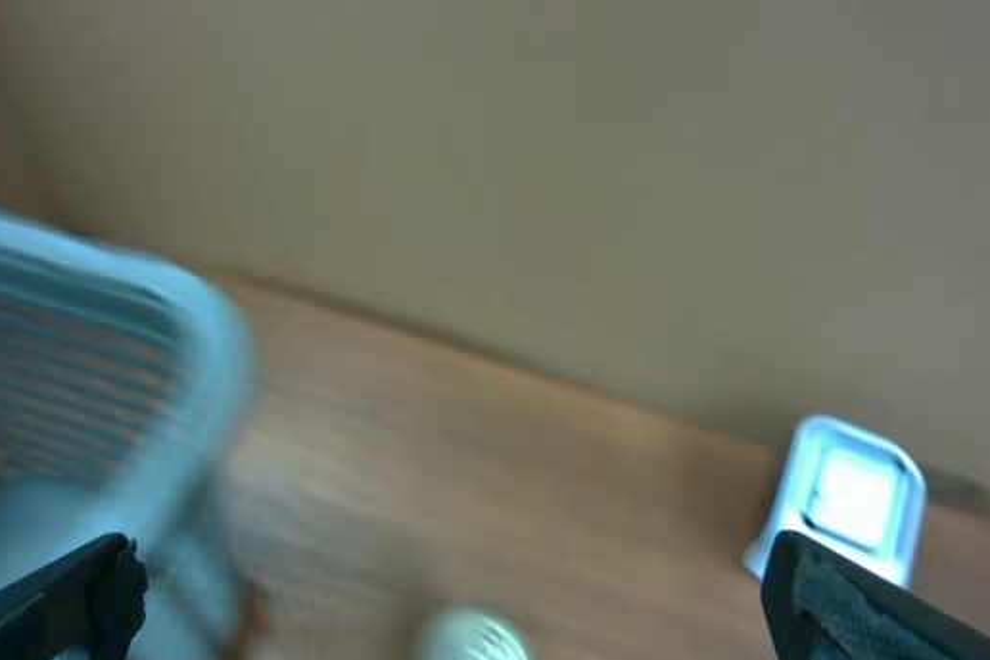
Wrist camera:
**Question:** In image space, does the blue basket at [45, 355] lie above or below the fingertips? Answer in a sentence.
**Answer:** In the photo, the blue basket at [45, 355] is above the fingertips.

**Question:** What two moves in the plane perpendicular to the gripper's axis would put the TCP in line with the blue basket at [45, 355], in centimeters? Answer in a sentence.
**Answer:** Move the gripper 23.3 cm to the left and 8.7 cm down.

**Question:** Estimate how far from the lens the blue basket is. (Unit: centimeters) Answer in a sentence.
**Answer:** As far as I can tell, the blue basket is 35.1 cm from the camera.

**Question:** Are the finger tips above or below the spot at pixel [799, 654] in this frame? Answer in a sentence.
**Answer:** The finger tips appear above the spot at pixel [799, 654] in the frame.

